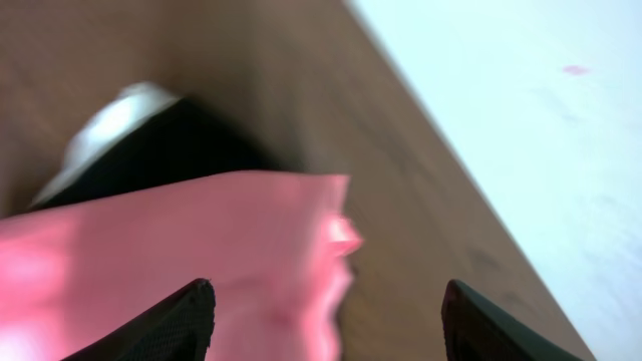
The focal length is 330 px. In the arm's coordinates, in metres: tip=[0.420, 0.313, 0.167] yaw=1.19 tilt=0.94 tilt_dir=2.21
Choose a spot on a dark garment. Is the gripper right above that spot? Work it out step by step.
Dark garment: pixel (186, 145)
Where the gripper would land: (177, 287)
Gap right in the picture ≈ -0.015 m (measured in the arm's xy plane; from this camera angle, the point appears right of the landing spot)
Gap up in the picture ≈ 0.093 m
Picture right, in the arm's axes = (cos(yaw), sin(yaw)) = (cos(1.19), sin(1.19)) = (0.372, 0.928)
Picture up, in the arm's axes = (-sin(yaw), cos(yaw)) = (-0.928, 0.372)
Move = gap right × picture right + gap up × picture up = -0.015 × (0.372, 0.928) + 0.093 × (-0.928, 0.372) = (-0.092, 0.021) m
Goal = tip + move = (0.420, 0.313) + (-0.092, 0.021) = (0.328, 0.334) m
Distance to move = √((-0.092)² + 0.021²) = 0.094 m
Lined up (within 0.02 m)? 0.094 ≥ 0.02, so no
